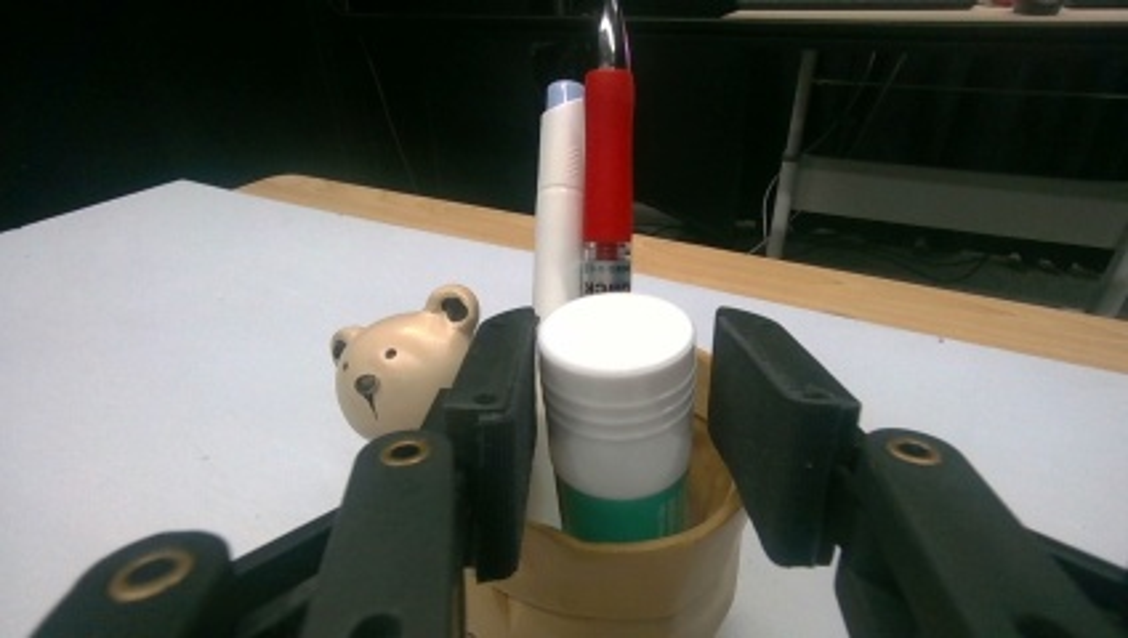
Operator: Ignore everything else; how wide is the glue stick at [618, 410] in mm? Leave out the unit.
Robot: 20
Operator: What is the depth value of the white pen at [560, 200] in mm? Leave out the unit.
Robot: 129
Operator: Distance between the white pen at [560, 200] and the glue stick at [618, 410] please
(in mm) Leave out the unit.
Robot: 68
